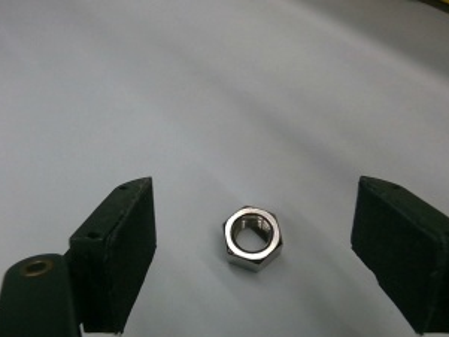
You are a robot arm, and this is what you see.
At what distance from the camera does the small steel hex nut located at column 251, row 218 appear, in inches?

5.0 in

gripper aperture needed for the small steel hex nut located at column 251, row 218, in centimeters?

2.1 cm

